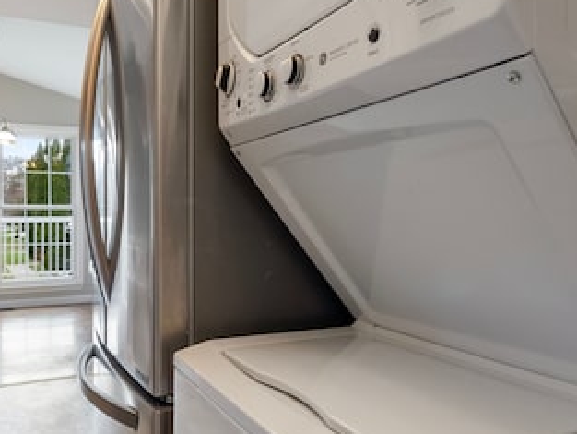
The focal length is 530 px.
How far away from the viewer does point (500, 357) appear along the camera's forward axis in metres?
0.79

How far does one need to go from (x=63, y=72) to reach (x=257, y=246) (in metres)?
5.13

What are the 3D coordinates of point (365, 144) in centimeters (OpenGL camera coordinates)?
(10, 10, -71)

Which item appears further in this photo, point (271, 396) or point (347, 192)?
point (347, 192)

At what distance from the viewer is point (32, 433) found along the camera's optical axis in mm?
2670

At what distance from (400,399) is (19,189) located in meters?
6.22

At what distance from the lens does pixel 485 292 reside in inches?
28.8

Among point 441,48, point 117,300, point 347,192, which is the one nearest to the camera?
point 441,48

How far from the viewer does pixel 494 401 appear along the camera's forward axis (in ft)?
2.24

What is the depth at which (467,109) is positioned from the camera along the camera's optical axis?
0.54 meters

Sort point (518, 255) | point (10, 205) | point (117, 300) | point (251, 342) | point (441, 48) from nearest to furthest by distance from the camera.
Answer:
point (441, 48) < point (518, 255) < point (251, 342) < point (117, 300) < point (10, 205)

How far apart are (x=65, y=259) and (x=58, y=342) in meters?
2.08

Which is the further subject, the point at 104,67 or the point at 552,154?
the point at 104,67

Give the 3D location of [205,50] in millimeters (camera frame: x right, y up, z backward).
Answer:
(-164, 322, -1020)

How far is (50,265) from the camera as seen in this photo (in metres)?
6.10

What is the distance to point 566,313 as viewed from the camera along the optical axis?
639 millimetres

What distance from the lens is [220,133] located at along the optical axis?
1040mm

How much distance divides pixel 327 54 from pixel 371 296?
52 cm

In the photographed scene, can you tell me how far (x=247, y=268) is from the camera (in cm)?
107

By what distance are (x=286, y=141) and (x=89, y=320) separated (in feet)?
16.3

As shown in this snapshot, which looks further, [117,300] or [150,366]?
[117,300]

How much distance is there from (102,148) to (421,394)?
0.95 meters

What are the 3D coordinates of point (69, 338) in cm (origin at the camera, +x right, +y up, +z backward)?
(-190, -105, -446)
